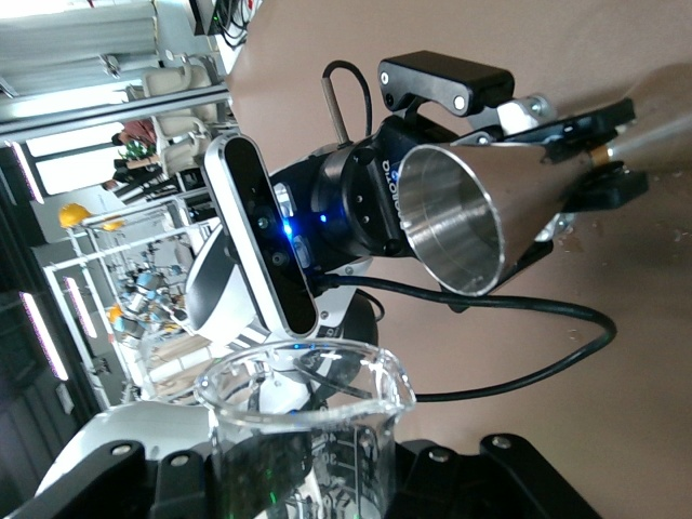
(1) Need depth of the spot at pixel x=165, y=464 from the camera.
Solution: ~10.4 centimetres
(2) Can you measure the spot at pixel x=476, y=269 to the spot at pixel x=342, y=225?
Solution: ~8.5 centimetres
(3) the depth at the spot at pixel x=388, y=156?
Solution: ~22.1 centimetres
